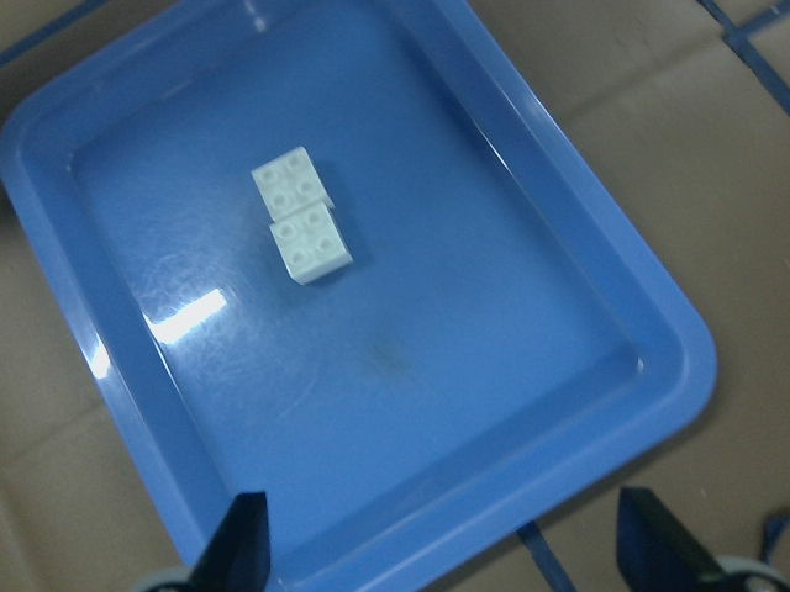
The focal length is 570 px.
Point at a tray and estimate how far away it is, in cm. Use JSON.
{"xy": [417, 400], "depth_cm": 29.8}
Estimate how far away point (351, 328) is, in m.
0.310
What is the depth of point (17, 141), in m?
0.322
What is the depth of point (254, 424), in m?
0.306
